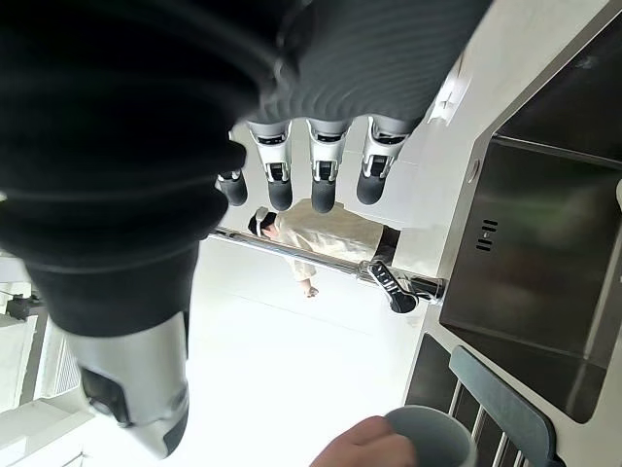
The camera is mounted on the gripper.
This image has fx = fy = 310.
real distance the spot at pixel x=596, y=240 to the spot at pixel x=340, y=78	482 mm
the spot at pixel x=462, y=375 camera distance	319 mm
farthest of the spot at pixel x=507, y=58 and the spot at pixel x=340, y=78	the spot at pixel x=507, y=58
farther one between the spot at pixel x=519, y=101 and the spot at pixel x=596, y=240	the spot at pixel x=596, y=240
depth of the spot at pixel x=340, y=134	131 mm
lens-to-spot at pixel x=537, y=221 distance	398 mm
